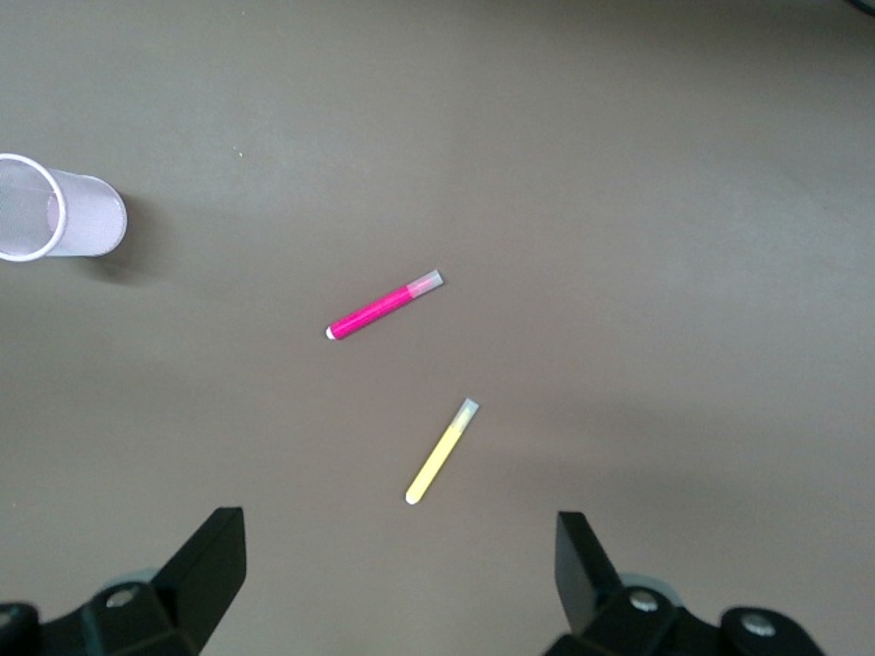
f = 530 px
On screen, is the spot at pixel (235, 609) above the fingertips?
No.

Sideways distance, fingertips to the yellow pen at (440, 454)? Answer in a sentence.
The TCP must translate sideways to align with the yellow pen at (440, 454), by 1.5 cm right.

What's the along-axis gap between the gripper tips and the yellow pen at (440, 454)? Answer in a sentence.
In the gripper's forward direction, the gap from the tips to the yellow pen at (440, 454) measures 39.9 cm.

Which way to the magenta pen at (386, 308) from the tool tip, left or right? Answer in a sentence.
In this image, the magenta pen at (386, 308) sits on the gripper's left.

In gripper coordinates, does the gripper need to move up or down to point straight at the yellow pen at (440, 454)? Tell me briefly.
Go down.

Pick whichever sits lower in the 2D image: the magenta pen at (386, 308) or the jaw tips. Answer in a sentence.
The jaw tips are lower in the 2D image.

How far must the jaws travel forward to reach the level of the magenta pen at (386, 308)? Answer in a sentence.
Counting only the direction the gripper points, the magenta pen at (386, 308) is ahead of the jaw tips by 39.5 cm.

